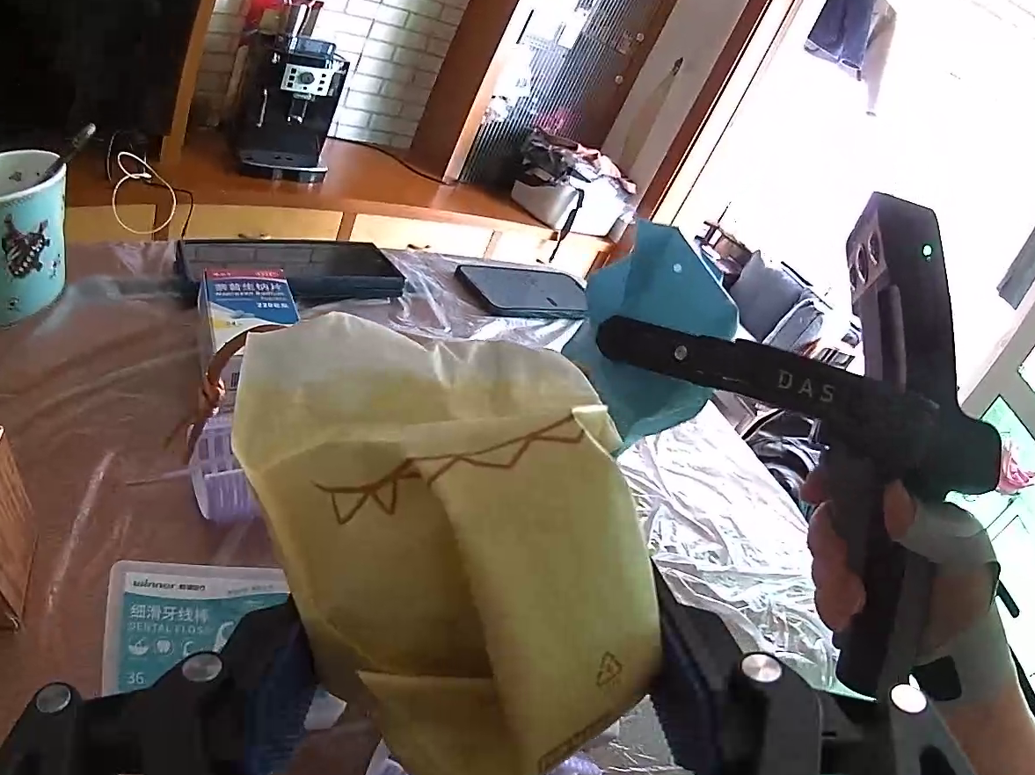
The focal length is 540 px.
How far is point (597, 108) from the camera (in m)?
1.649
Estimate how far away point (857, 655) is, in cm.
18.1
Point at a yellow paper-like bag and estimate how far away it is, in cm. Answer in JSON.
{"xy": [441, 492], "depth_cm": 7.7}
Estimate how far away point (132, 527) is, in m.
0.185
